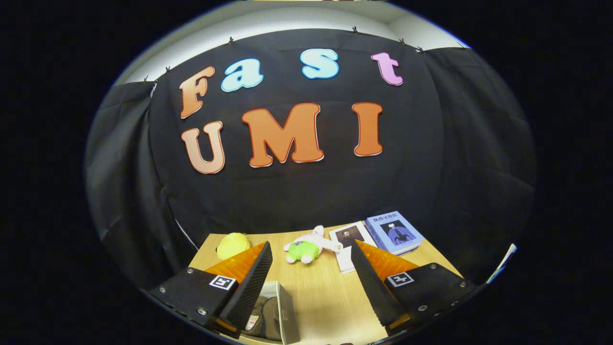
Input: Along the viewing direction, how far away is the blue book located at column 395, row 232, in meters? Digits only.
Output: 0.511
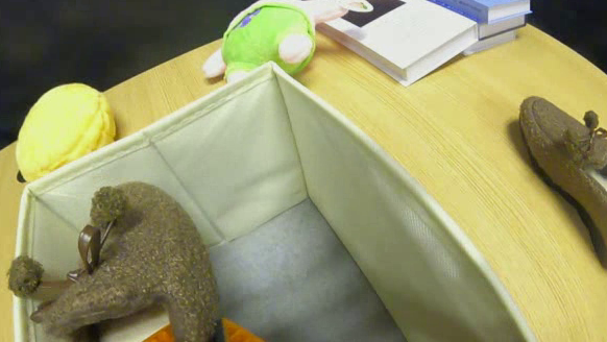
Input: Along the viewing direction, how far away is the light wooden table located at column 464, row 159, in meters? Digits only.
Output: 0.346
